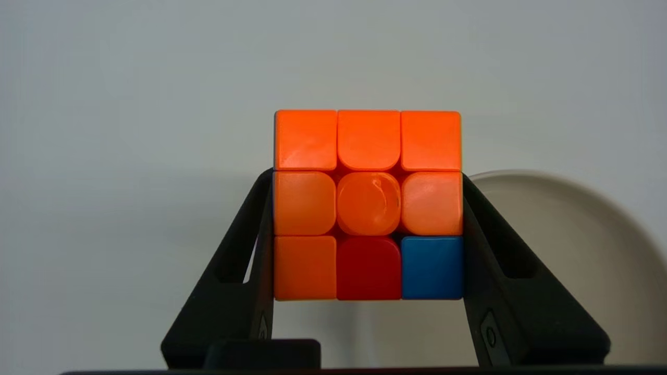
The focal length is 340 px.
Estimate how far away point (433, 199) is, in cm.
10.5
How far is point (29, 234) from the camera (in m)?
0.259
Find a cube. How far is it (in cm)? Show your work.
Pixel: (431, 254)
Edge pixels: (432, 237), (432, 299)
Size in the image = 299 - 237 = 62 px
Real size ≈ 1.9 cm
Distance from the camera = focal length * real size / size in the image = 340 * 1.9 / 62 = 10.4 cm
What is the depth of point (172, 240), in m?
0.256
